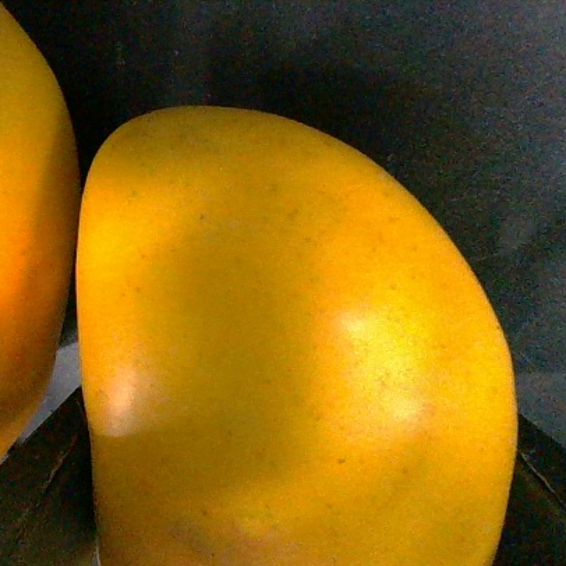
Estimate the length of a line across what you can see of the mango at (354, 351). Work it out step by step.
Real size ≈ 5.6 cm
Edge pixels: (81, 351), (509, 351)
Apparent size = 509 − 81 = 428 px
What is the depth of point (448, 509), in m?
0.066
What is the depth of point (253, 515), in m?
0.064
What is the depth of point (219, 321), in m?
0.065
